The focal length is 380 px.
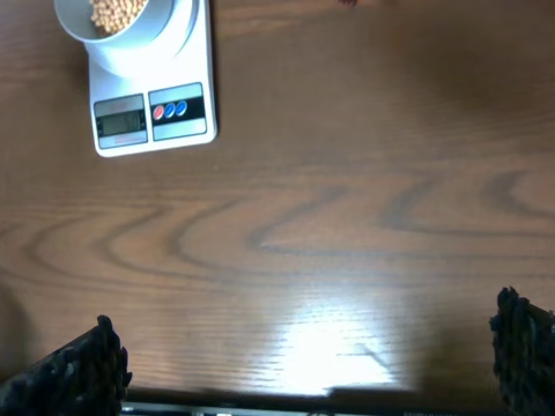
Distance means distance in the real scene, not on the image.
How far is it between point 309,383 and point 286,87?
30.2cm

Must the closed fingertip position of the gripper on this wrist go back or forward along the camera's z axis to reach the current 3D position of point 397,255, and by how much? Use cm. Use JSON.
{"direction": "forward", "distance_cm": 25.5}

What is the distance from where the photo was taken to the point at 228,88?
1.352 ft

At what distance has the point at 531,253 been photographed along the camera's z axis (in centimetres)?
31.5

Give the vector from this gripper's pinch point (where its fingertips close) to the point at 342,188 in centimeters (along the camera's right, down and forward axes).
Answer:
(6.1, -5.3, 27.4)

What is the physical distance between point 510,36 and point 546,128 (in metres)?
0.090

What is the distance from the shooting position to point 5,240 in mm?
505

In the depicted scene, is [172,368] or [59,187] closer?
[172,368]

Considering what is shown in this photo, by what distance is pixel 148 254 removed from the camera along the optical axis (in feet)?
1.428

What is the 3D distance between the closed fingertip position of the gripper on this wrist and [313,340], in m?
0.296

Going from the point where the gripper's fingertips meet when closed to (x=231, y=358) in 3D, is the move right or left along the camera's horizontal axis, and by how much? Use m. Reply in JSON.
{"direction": "left", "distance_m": 0.052}

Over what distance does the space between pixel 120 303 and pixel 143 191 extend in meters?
0.134

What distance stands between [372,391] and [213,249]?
0.214 meters

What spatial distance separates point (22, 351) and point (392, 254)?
0.474m

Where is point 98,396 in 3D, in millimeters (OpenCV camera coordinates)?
(-42, 44, 90)

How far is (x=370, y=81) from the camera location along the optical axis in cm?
36.4

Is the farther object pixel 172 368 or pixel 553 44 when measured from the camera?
pixel 172 368

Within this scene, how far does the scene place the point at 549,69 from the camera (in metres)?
0.315

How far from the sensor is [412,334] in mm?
344

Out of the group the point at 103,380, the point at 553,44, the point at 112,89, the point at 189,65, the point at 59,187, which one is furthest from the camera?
the point at 59,187

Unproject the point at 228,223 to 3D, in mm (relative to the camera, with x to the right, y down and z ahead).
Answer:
(-52, 17, 406)

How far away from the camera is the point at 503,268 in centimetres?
32.1

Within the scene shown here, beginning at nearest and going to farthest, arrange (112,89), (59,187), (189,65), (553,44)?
(553,44) → (189,65) → (112,89) → (59,187)

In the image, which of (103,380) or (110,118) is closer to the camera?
(103,380)

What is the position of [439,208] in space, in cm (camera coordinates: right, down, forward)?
(15.0, 0.1, 34.0)

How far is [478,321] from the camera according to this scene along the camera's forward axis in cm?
32.6

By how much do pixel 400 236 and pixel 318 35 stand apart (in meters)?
0.220
